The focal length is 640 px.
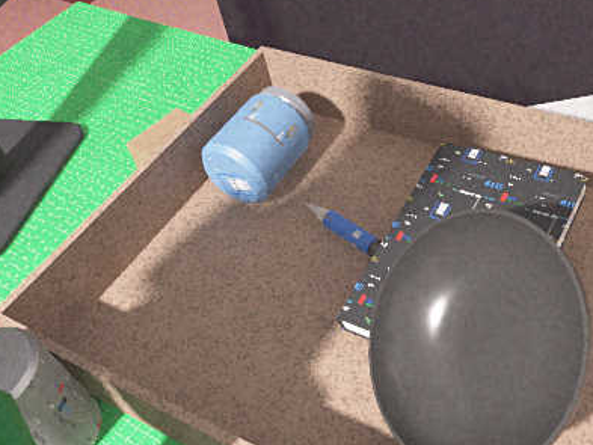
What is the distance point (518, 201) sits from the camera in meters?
0.542

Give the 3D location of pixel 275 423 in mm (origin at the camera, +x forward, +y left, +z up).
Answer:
(510, 17, -160)

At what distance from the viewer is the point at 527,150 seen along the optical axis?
620 mm

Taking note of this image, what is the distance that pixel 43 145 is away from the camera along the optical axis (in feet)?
2.641

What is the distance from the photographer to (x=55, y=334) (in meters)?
0.603

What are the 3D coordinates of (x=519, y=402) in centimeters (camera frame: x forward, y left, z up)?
(42.0, -15.2, -12.3)

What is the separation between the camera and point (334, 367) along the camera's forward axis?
53.3 cm

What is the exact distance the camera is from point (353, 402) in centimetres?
50.8

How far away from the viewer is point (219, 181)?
26.53 inches

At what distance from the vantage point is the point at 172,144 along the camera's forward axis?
2.163 feet

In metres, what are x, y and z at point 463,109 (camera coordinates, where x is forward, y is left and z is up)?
(0.630, -0.167, 0.113)

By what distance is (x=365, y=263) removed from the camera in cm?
60.0
